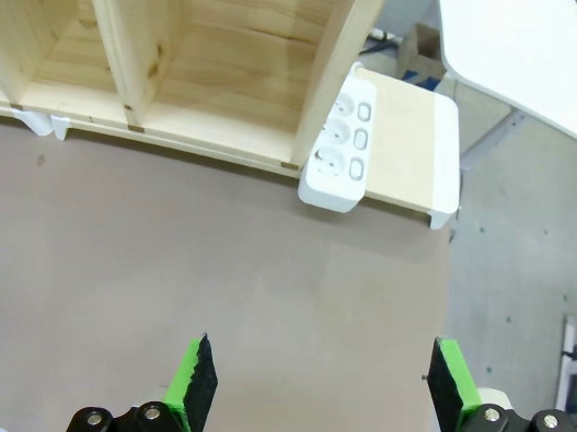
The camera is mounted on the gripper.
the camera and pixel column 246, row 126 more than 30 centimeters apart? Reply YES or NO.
YES

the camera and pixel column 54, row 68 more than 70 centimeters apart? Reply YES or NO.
NO

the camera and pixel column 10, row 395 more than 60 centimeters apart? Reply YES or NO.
NO

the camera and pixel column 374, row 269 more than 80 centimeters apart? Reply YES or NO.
NO

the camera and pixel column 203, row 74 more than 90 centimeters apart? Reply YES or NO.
NO

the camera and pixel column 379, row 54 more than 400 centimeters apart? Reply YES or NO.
NO

